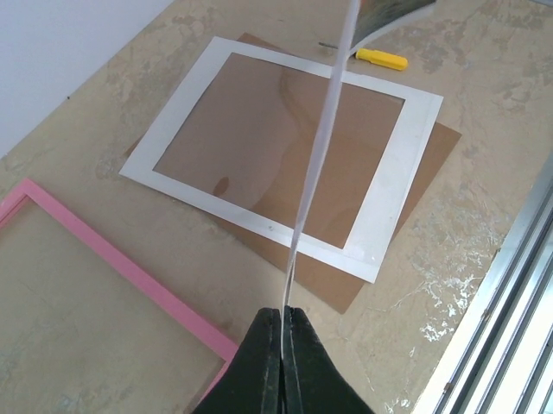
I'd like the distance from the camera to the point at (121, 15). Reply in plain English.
The distance from the camera to the point at (121, 15) is 596 millimetres.
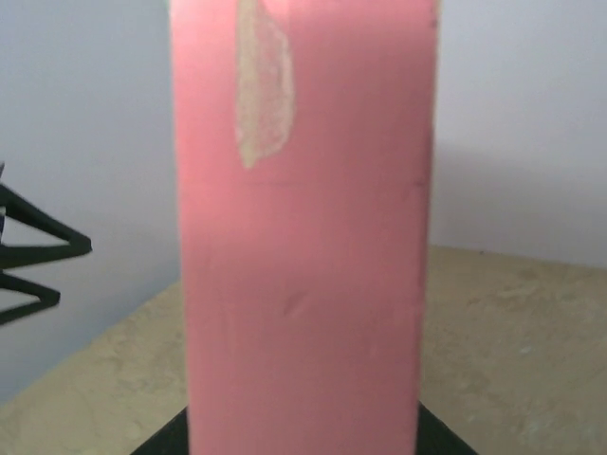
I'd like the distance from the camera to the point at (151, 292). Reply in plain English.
The distance from the camera to the point at (151, 292) is 777 millimetres.
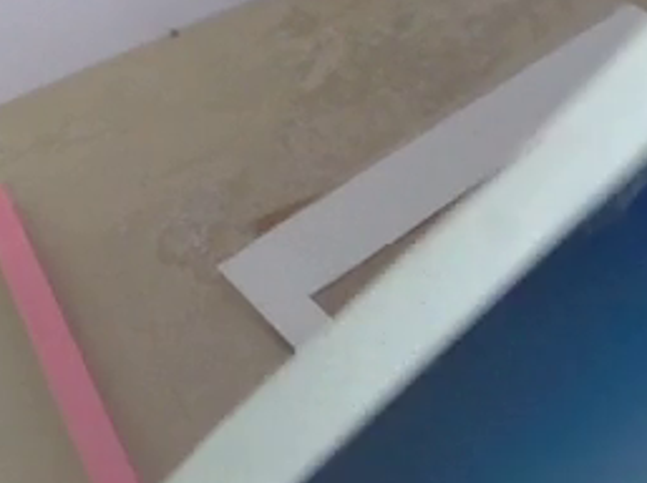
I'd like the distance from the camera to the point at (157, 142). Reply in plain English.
The distance from the camera to the point at (157, 142) is 593 millimetres.
